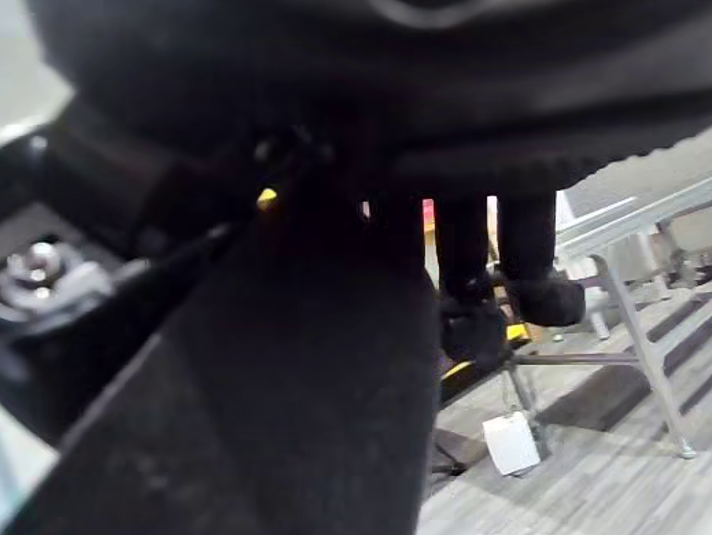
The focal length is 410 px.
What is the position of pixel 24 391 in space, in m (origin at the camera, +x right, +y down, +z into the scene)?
(-0.036, 0.014, 0.048)

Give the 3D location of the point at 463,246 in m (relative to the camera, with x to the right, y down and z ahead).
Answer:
(0.029, -0.005, 0.108)

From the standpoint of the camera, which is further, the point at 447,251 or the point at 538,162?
the point at 447,251

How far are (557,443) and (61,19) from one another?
170.6 cm

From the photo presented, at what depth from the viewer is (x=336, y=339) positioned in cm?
6.3

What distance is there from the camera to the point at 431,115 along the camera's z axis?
0.179 ft

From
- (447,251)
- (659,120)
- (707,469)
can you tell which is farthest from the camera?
(707,469)

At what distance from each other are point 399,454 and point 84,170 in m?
0.058

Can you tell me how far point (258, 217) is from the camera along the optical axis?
6.5cm

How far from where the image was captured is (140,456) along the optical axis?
0.152 feet

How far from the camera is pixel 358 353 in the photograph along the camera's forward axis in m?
0.063

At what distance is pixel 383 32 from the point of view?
47 millimetres

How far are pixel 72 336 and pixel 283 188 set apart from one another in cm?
3.4

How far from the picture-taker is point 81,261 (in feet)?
0.173

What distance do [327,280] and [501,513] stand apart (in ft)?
4.693

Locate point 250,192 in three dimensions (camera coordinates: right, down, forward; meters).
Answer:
(-0.015, -0.011, 0.063)

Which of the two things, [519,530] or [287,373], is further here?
[519,530]

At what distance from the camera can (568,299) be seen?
112 mm

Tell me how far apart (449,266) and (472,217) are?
0.015 m

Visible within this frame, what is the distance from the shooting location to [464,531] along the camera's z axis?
1.191 meters

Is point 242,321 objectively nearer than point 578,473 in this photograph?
Yes

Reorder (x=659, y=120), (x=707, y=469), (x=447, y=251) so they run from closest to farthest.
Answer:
1. (x=659, y=120)
2. (x=447, y=251)
3. (x=707, y=469)

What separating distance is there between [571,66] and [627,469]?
147.0 cm
